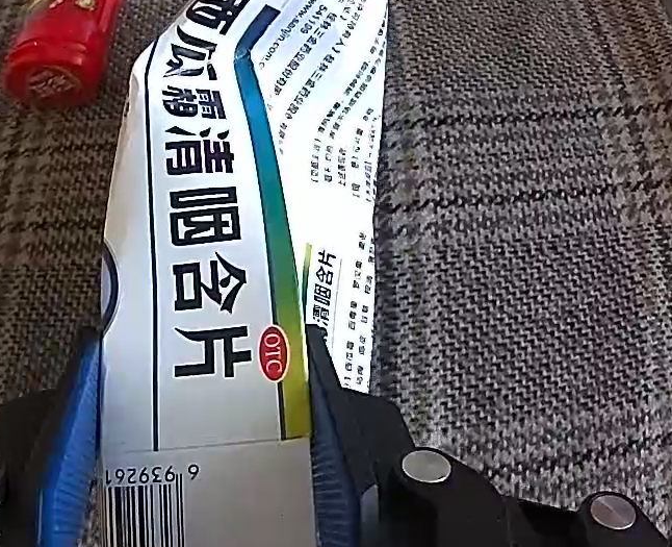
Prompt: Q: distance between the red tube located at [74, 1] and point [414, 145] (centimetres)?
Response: 11.9 cm

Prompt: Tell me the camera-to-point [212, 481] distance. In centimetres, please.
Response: 10.1 cm

